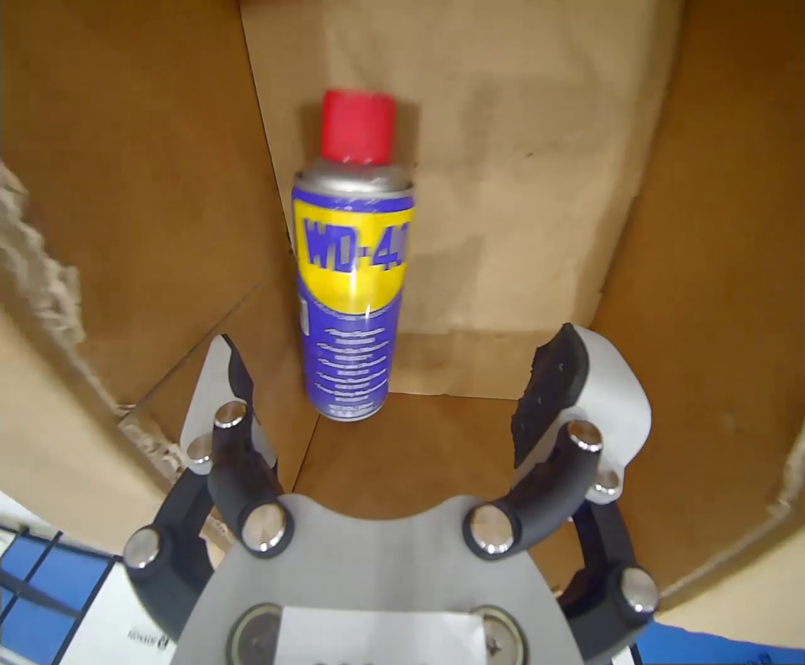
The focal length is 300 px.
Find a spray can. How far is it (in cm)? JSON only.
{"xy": [350, 201], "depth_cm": 12.7}
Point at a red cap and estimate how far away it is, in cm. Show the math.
Position in the image: (356, 121)
Opposite edges: (322, 125), (393, 129)
Size in pixels = sqrt((393 - 322)^2 + (129 - 125)^2) = 71 px
True size ≈ 3.0 cm
Distance from the camera = focal length * true size / size in pixels = 300 * 3.0 / 71 = 12.7 cm
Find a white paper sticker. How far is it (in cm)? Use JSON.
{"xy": [311, 636], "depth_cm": 4.3}
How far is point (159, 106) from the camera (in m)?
0.102
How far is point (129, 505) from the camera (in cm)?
11.7
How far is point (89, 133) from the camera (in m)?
0.079
